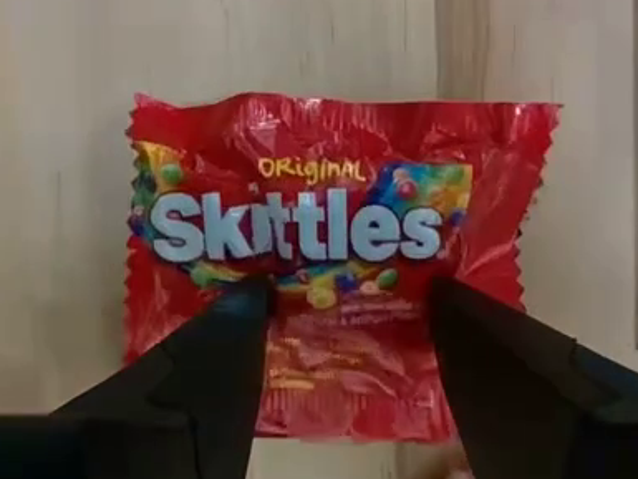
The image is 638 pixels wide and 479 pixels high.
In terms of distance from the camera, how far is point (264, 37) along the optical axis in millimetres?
107

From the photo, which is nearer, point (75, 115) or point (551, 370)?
point (551, 370)

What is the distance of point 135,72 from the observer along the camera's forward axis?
0.348 ft

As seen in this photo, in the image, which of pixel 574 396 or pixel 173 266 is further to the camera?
pixel 173 266

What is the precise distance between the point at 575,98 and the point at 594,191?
0.020m

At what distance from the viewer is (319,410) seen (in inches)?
4.44

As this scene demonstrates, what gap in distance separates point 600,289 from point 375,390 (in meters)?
0.055

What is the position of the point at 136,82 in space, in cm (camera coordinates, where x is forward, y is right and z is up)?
(10.6, -3.7, 3.2)

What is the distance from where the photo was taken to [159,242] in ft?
0.338

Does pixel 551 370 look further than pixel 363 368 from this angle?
No

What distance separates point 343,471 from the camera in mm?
121

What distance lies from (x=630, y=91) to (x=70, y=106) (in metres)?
0.118

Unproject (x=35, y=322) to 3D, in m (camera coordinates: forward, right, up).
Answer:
(0.111, -0.059, -0.017)

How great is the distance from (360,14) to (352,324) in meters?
0.063

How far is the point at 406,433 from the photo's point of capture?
11.5 cm

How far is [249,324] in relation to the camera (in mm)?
84

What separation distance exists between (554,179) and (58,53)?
0.106m

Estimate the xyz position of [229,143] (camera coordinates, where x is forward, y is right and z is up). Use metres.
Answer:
(0.100, -0.017, 0.018)

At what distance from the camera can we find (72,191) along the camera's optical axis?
0.355 ft

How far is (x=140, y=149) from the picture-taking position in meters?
0.102

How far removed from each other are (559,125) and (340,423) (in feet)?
0.257
